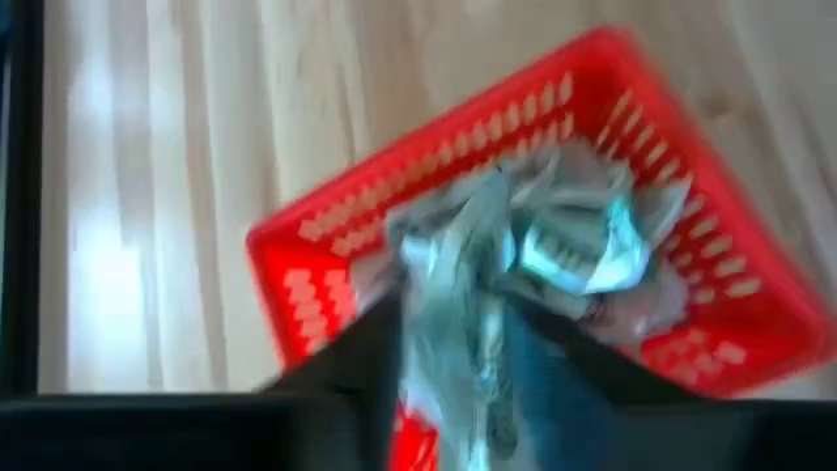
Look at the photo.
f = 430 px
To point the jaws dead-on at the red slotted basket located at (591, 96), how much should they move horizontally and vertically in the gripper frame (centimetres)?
Right 4.7 cm; up 5.2 cm.

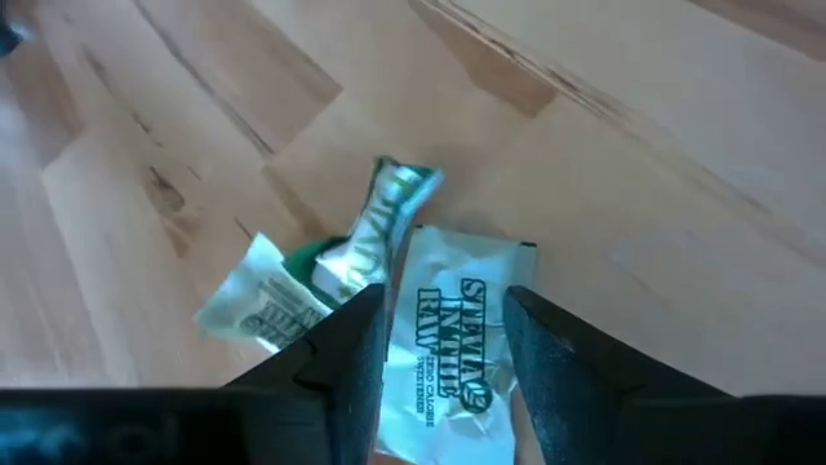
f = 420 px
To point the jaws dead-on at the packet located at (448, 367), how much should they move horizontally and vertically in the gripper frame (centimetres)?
Left 0.2 cm; down 1.1 cm.

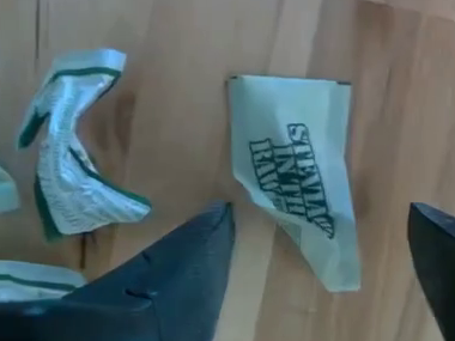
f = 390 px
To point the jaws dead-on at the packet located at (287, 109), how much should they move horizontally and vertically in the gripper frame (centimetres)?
Left 1.0 cm; up 2.9 cm.

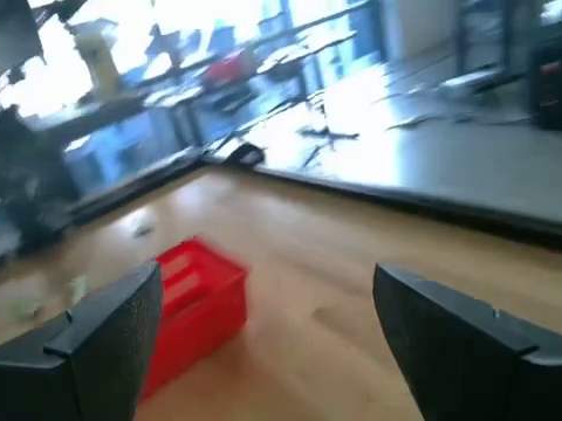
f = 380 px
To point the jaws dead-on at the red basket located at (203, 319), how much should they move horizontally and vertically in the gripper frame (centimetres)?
Left 3.6 cm; down 13.8 cm.

